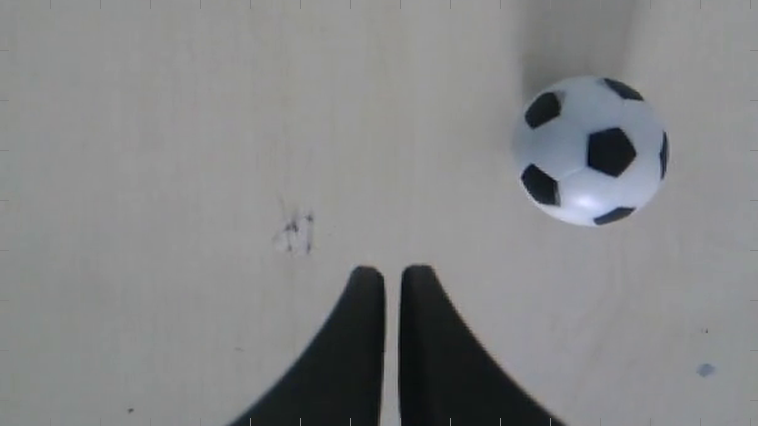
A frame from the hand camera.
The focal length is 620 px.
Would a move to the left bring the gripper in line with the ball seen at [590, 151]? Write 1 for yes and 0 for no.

0

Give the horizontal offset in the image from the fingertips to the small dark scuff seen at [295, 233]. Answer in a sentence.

My estimate is 2.7 centimeters left.

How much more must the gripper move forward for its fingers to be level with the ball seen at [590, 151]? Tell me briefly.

2.3 centimeters or so.

